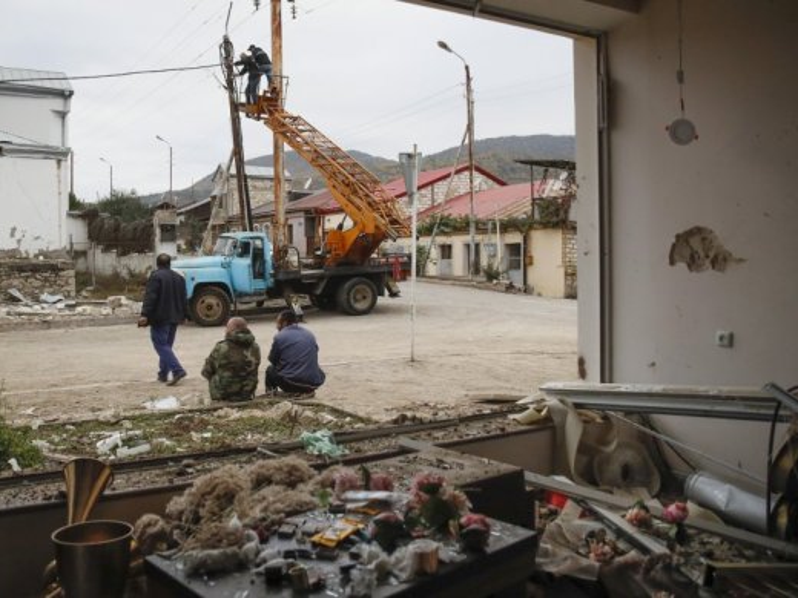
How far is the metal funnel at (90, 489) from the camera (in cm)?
283.4
